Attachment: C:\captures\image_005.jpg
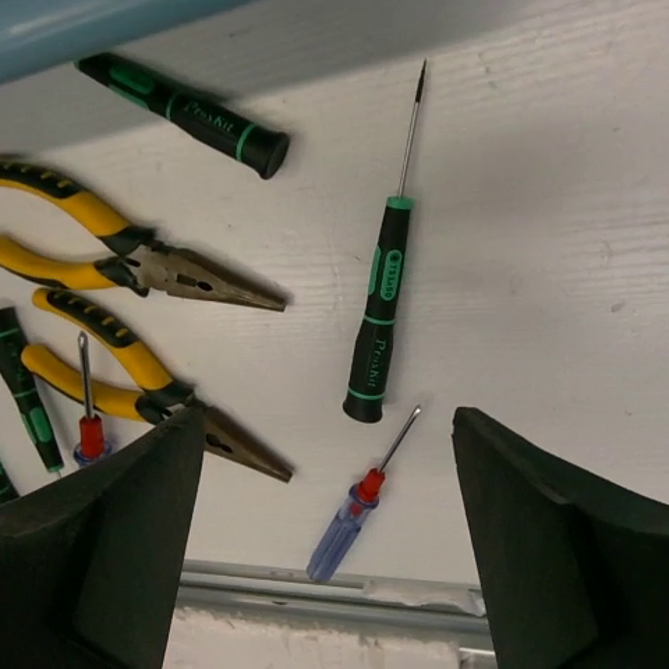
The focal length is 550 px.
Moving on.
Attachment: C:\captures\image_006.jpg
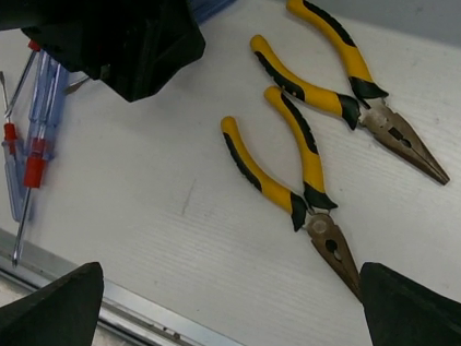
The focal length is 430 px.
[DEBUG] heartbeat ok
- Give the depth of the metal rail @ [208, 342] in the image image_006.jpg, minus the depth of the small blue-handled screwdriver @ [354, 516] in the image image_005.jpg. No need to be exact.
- 5 centimetres.
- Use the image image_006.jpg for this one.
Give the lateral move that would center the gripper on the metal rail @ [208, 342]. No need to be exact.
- Left: 2 centimetres.
